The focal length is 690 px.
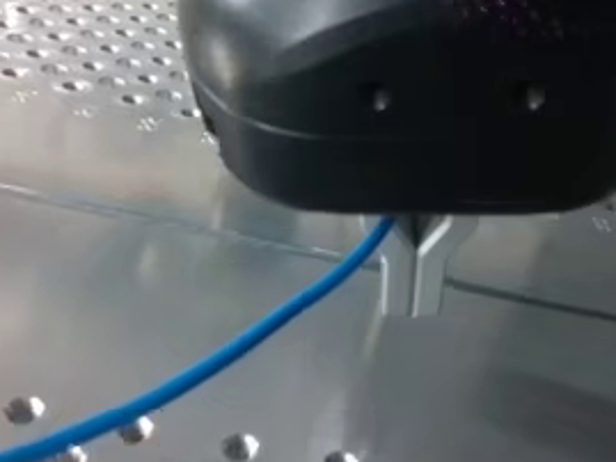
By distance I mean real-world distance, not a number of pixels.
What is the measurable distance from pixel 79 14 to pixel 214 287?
0.184 m

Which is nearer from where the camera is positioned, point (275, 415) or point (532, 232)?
point (275, 415)

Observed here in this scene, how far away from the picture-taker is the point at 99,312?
0.157m

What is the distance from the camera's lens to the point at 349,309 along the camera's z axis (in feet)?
0.575

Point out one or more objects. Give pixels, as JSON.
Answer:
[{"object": "blue cable", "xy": [214, 367]}]

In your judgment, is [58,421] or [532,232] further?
[532,232]

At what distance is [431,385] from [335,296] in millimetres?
36

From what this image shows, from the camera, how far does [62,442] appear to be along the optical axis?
123 millimetres

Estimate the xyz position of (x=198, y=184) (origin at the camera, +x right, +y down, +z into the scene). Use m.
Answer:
(-0.032, -0.014, 0.211)

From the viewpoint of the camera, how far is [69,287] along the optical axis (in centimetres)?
16.3

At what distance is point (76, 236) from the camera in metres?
0.178

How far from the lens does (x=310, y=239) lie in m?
0.198

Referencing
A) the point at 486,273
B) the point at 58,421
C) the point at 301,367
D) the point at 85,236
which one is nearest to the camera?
the point at 58,421

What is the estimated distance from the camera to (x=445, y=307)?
184 millimetres

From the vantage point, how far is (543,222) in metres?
0.234

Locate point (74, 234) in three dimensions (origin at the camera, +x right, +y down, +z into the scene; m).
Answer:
(-0.058, 0.001, 0.179)

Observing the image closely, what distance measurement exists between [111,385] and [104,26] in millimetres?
203
